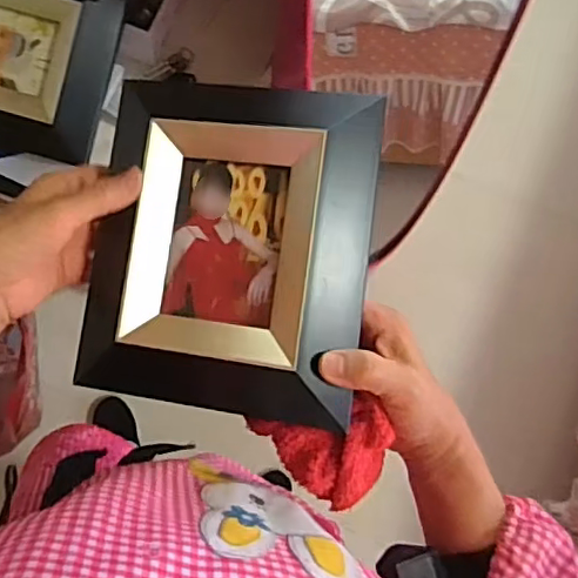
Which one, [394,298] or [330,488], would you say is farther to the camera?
[394,298]

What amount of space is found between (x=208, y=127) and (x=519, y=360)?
1709 mm

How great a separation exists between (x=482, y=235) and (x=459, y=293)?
0.187m

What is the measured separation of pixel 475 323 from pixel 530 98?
66.3 centimetres

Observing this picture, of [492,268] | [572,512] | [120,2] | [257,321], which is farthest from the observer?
[492,268]

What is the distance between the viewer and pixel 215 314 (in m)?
0.419

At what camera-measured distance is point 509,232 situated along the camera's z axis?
1.965 meters

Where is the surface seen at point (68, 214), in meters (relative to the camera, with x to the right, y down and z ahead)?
(-0.126, -0.043, 0.376)

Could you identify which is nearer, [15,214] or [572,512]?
[15,214]

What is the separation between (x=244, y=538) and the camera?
1.066 feet

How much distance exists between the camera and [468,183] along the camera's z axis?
80.19 inches

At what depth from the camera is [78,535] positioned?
0.934ft

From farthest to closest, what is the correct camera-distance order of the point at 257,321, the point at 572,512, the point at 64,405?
1. the point at 64,405
2. the point at 572,512
3. the point at 257,321

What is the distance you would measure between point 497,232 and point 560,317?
0.301 metres

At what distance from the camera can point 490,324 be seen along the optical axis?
2.024m

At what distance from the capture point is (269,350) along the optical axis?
0.399 meters

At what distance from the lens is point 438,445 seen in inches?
16.85

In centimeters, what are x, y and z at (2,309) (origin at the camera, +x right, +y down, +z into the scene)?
(-16.5, 1.2, 38.0)

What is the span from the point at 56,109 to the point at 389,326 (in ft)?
1.181

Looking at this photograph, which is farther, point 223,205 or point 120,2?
point 120,2

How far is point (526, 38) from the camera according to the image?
6.208ft

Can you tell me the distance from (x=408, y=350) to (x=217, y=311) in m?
0.117

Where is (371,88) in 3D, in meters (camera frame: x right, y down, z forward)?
(0.178, -0.435, 1.442)
